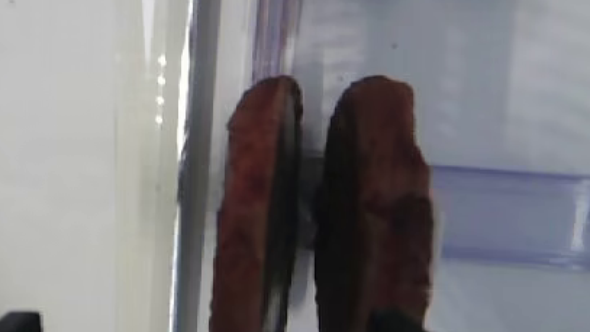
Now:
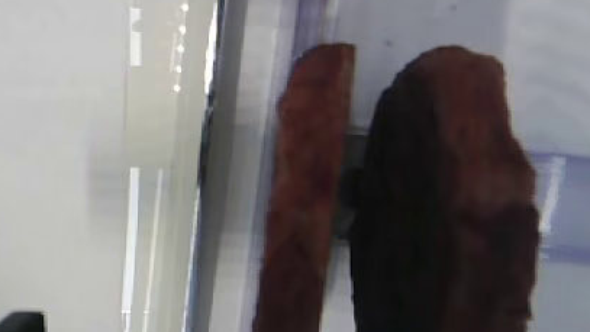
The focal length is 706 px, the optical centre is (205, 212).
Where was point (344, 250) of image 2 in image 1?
[310, 258]
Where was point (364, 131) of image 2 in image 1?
[321, 153]
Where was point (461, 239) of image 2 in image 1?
[370, 225]
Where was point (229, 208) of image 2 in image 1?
[209, 225]
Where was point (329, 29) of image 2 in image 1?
[287, 68]
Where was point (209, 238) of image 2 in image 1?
[193, 253]
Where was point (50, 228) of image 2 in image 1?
[53, 247]
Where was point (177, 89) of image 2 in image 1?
[159, 121]
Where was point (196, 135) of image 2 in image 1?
[177, 162]
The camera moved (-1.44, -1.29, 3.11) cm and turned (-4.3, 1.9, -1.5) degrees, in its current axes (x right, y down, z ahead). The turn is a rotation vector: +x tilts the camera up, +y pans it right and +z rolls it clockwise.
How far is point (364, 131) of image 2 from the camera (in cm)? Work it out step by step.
In image 1: (321, 153)
Lens distortion: small
With the camera's turn undone = (321, 153) rotated by (4.3, -1.9, 1.5) degrees = (300, 102)
Parallax in x = 300 − 364 = -64 px
Pixels from centre = 300 − 205 = 95 px
Depth = (focal length × move right − pixels from centre × move ahead) / parallax = (706 × (-1.44) − 95 × 3.11) / (-64) = (-1016.64 − 295.45) / (-64) = -1312.09 / (-64) = 20.5 cm
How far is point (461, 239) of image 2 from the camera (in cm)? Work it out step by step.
In image 1: (370, 225)
Lens distortion: small
With the camera's turn undone = (370, 225) rotated by (4.3, -1.9, 1.5) degrees = (346, 176)
Parallax in x = 346 − 461 = -115 px
Pixels from centre = 346 − 205 = 141 px
Depth = (focal length × move right − pixels from centre × move ahead) / parallax = (706 × (-1.44) − 141 × 3.11) / (-115) = (-1016.64 − 438.51) / (-115) = -1455.15 / (-115) = 12.7 cm
